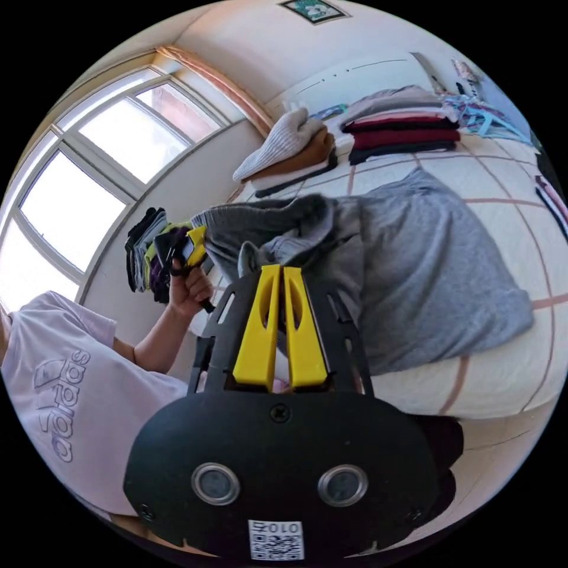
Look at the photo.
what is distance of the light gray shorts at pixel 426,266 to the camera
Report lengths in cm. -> Roughly 15.7 centimeters.
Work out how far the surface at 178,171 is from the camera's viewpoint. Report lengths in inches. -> Roughly 33.0 inches.
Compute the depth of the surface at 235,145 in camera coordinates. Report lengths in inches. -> Roughly 43.7 inches.
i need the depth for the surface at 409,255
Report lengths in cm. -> Roughly 17.6 centimeters.
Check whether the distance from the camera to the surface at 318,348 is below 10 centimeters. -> Yep.
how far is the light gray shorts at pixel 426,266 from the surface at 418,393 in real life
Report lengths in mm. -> Roughly 146 millimeters.
